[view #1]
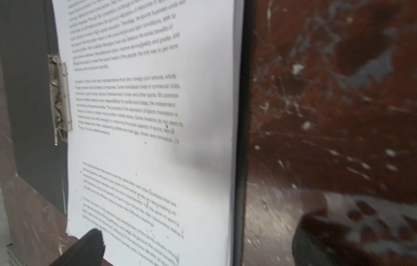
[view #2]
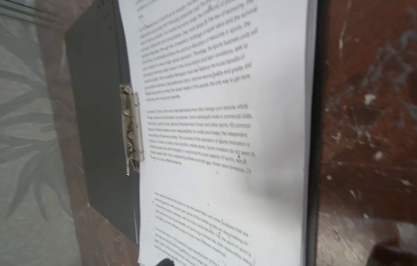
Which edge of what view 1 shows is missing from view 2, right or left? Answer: right
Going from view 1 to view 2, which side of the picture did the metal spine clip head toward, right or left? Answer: right
